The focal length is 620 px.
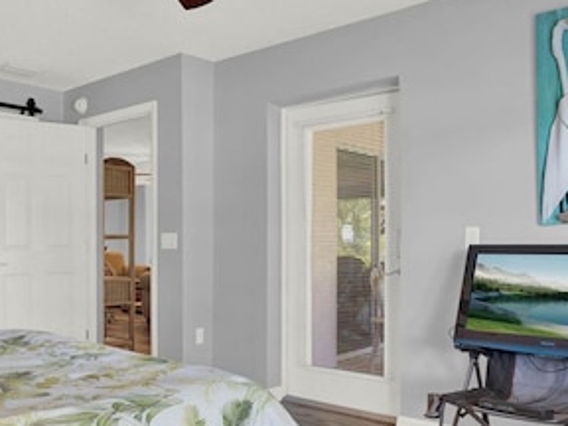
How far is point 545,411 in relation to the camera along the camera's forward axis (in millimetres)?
2670

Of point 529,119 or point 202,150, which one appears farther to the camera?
point 202,150

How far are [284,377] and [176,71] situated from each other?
2333 millimetres

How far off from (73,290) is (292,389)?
1931 millimetres

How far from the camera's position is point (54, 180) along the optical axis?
4817mm

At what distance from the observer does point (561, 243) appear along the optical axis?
3298 millimetres

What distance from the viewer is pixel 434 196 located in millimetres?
3691

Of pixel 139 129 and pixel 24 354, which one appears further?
pixel 139 129

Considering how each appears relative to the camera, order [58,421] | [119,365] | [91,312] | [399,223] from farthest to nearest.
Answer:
[91,312], [399,223], [119,365], [58,421]

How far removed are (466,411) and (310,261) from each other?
1.91m

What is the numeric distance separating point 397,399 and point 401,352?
404 millimetres

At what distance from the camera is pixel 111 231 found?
35.2 feet

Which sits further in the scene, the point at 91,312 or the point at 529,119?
the point at 91,312

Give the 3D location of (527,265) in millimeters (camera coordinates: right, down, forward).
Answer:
(1113, 256, 3161)

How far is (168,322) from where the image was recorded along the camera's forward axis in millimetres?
4443

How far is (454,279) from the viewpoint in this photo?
3586 millimetres

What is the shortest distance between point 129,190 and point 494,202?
462cm

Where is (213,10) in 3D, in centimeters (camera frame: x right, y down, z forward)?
(-43, -118, 373)

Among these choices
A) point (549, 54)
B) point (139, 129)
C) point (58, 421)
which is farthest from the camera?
point (139, 129)

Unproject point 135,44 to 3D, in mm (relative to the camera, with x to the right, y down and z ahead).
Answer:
(-1038, -1158, 4264)

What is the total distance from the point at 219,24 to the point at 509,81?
1.69m

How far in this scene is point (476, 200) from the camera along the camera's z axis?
3560mm

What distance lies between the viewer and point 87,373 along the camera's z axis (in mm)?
1898
